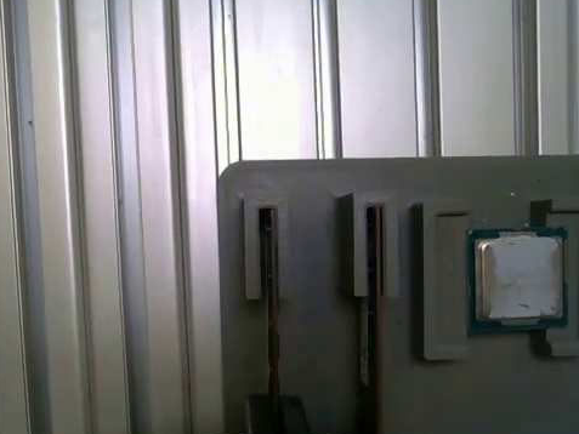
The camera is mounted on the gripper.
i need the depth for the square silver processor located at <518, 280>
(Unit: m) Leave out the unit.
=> 0.17
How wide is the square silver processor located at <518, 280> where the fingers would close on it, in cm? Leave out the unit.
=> 3
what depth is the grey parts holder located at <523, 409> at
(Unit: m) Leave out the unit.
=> 0.18
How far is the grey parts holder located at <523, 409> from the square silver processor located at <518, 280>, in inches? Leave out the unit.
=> 2
